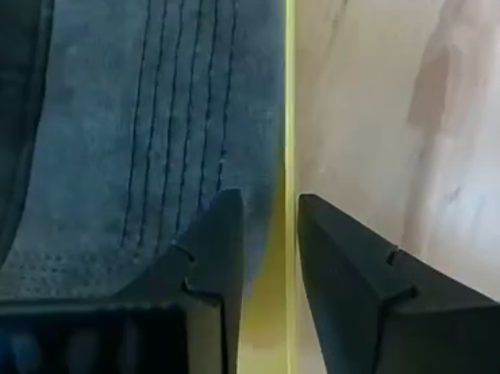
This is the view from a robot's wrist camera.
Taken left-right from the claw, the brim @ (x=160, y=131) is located 3.1 cm left.
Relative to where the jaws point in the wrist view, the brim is 1.4 cm up.
